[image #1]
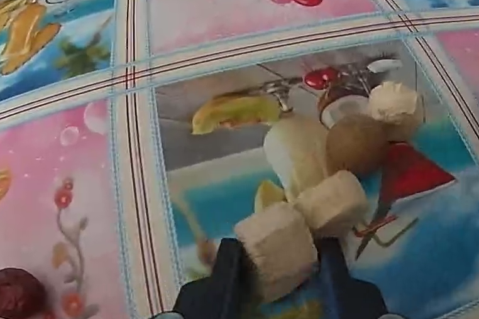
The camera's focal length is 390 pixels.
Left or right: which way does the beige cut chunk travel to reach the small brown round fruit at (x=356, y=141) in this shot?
Right

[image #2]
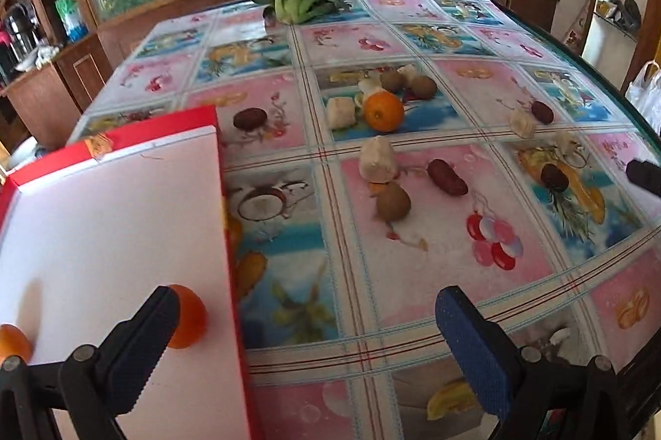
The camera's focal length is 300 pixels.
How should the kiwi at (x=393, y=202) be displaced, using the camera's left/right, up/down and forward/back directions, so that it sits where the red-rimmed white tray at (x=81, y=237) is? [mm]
Left by 224 mm, then down by 27 mm, then forward by 11 mm

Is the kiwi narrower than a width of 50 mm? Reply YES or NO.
YES

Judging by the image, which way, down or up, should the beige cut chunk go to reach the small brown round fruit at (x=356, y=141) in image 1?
Up

